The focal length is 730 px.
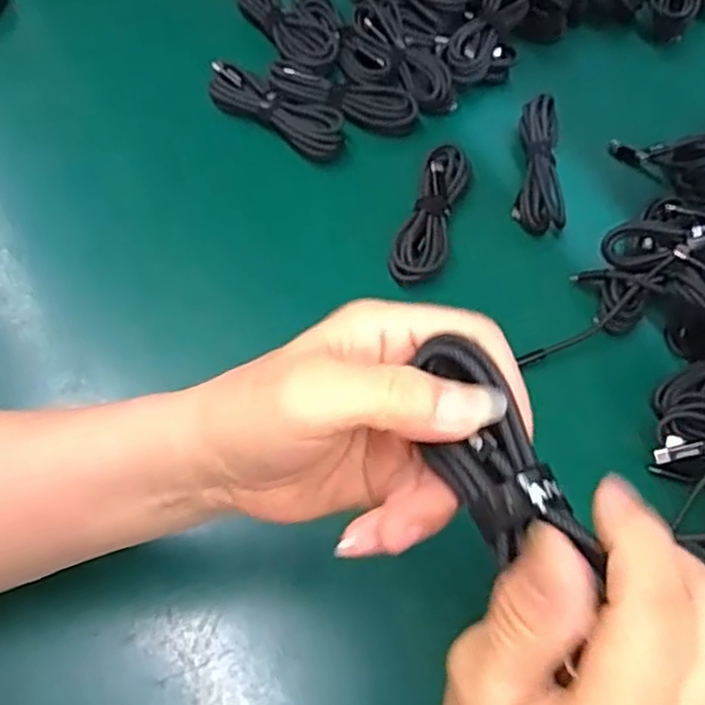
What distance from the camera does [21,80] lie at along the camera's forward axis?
1.882 feet

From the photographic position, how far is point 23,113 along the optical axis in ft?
1.861

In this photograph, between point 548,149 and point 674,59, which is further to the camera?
point 674,59

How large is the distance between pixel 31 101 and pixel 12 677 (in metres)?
0.420

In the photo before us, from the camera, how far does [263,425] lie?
22.5 cm

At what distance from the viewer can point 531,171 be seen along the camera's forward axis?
51.3cm

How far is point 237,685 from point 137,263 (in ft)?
1.252

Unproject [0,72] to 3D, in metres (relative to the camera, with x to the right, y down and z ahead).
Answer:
(-0.264, -0.210, 0.566)

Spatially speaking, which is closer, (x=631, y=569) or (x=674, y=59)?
(x=631, y=569)

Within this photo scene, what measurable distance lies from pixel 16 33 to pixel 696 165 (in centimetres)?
52.7

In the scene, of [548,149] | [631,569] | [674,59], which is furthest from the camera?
[674,59]

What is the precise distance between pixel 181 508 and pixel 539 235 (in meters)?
0.335

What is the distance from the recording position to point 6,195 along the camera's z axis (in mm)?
569

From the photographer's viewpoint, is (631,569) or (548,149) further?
(548,149)

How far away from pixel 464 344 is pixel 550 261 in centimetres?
30.5

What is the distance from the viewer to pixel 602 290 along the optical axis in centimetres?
47.4

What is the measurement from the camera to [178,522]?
28.9cm

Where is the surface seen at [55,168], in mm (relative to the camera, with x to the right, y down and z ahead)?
(-230, -142, 581)

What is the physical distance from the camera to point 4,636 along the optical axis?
1.275 feet

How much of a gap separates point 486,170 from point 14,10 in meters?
0.392

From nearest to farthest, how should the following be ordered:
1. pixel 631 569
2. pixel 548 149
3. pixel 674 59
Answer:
pixel 631 569 → pixel 548 149 → pixel 674 59

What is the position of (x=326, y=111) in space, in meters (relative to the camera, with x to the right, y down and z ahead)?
(-0.018, -0.173, 0.534)

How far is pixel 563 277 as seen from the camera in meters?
0.502
